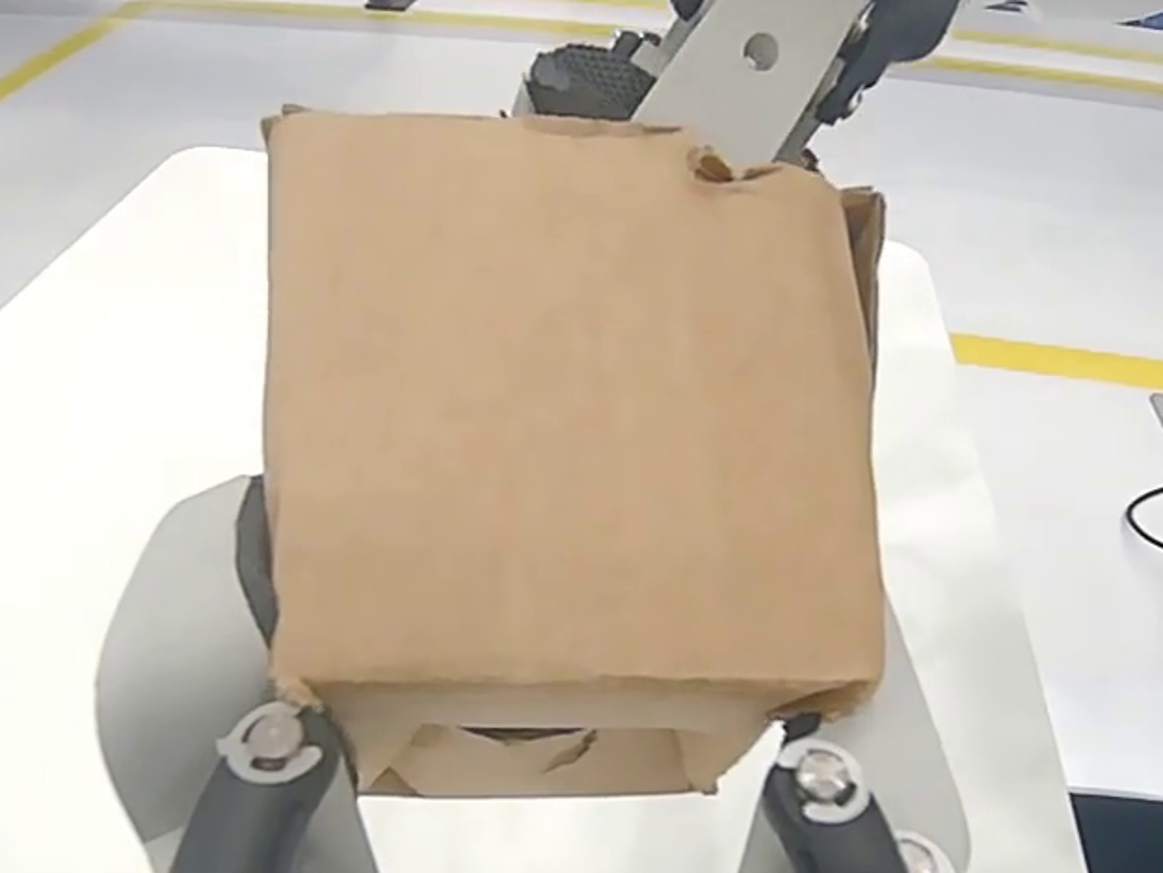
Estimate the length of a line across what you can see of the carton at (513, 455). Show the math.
Physical size ≈ 7.1 cm
Endpoints: (265, 455), (871, 455)
Apparent size = 871 - 265 = 606 px
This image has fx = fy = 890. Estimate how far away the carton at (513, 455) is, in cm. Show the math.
Distance = focal length · physical size / apparent size = 890 · 7.1 / 606 = 10.4 cm
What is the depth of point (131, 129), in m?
2.187
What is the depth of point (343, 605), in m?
0.097
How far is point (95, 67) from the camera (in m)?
2.467
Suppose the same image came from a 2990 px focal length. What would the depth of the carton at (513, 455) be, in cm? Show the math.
Distance = focal length · physical size / apparent size = 2990 · 7.1 / 606 = 35.0 cm
